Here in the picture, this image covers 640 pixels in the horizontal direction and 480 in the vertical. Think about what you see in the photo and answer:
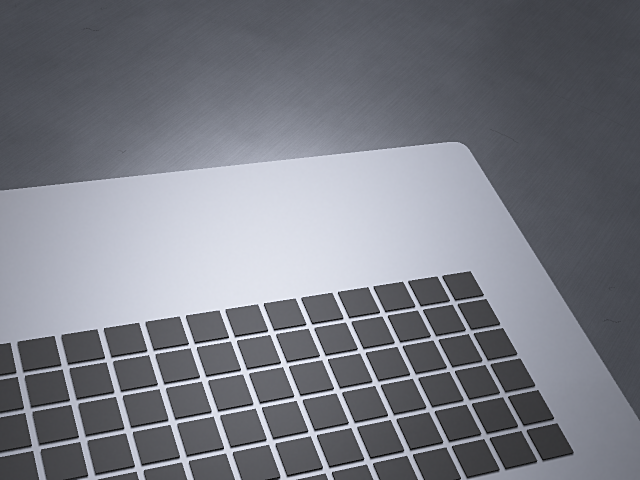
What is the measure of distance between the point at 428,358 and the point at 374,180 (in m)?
0.122

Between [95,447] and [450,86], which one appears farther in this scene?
[450,86]

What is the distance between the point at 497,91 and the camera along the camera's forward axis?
2.305ft

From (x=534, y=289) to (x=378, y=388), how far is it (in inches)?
4.38

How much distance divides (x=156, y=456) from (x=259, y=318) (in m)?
0.090

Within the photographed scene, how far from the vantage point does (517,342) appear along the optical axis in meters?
0.541

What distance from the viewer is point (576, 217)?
0.631 metres

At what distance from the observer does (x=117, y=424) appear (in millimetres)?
468

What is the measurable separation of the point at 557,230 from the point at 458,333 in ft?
0.383

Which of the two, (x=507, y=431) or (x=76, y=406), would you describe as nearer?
(x=76, y=406)

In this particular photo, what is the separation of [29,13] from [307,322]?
28.6 cm

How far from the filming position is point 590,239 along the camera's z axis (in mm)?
620

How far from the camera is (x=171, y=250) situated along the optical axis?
0.544 meters

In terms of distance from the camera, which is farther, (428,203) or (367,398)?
(428,203)

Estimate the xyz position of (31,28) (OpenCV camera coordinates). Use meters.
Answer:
(-0.172, -0.126, 0.665)

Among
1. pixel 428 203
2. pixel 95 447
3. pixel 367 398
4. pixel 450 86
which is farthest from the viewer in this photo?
pixel 450 86

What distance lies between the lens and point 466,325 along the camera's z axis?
1.781 feet

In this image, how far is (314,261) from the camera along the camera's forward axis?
555mm

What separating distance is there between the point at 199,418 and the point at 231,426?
0.014m

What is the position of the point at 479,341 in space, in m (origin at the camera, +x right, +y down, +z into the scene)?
(0.076, 0.049, 0.536)

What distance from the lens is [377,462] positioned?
0.477 metres

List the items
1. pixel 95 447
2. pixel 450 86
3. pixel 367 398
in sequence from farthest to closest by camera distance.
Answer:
pixel 450 86 → pixel 367 398 → pixel 95 447

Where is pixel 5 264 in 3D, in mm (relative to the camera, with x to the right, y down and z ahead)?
(-146, 11, 519)
